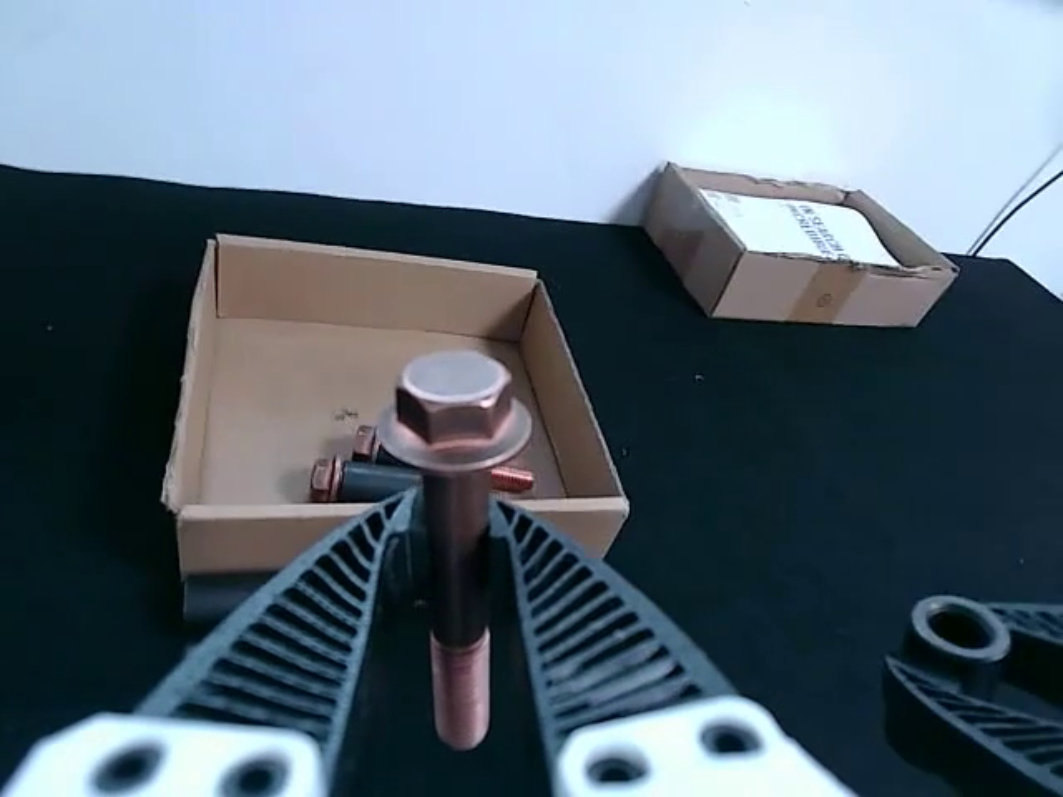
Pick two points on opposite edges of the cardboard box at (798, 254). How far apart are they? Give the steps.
True size ≈ 25.5 cm
Edge pixels: (650, 234), (954, 275)
Apparent size = √((954 - 650)² + (275 - 234)²) = 307 px
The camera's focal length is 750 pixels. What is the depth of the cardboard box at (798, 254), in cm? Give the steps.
Depth = focal length × true size / apparent size = 750 × 25.5 / 307 = 62.3 cm
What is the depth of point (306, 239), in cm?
55.2
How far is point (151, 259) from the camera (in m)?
0.492
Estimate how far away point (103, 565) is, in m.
0.305
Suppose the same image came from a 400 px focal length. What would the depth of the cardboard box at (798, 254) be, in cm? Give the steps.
Depth = focal length × true size / apparent size = 400 × 25.5 / 307 = 33.2 cm
